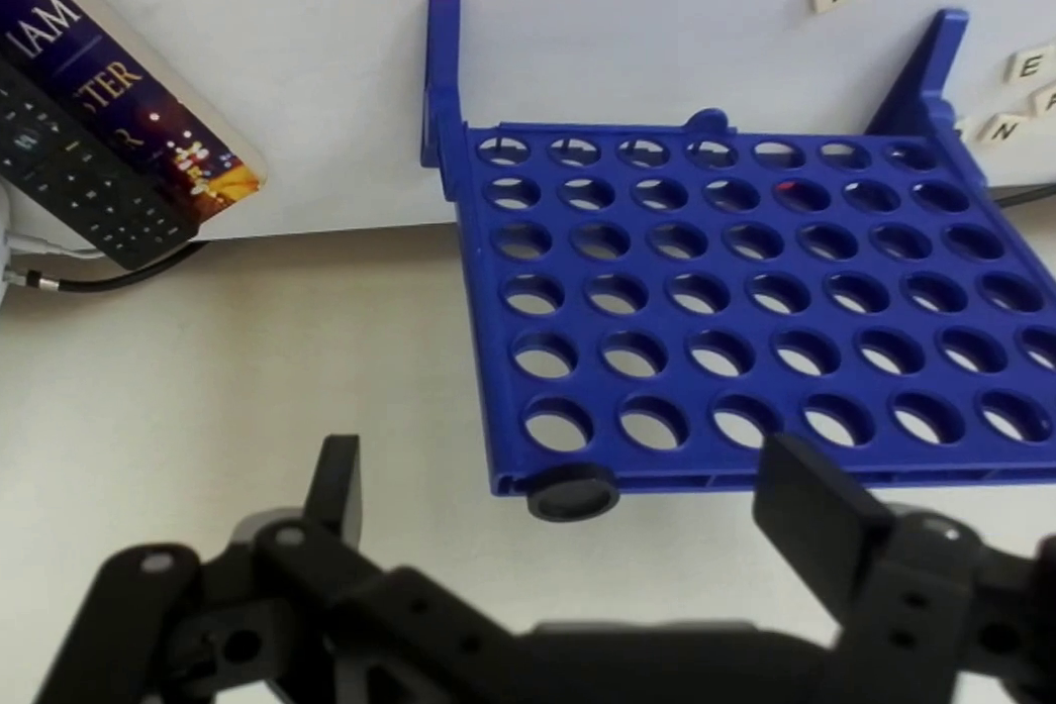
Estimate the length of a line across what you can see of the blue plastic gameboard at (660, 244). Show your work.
Actual size ≈ 24.4 cm
Edge pixels: (462, 248), (1021, 238)
Size in the image = √((1021 − 462)² + (248 − 238)²) = 559 px
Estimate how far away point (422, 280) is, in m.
0.499
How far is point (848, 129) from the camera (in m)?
0.432
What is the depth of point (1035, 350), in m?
0.293
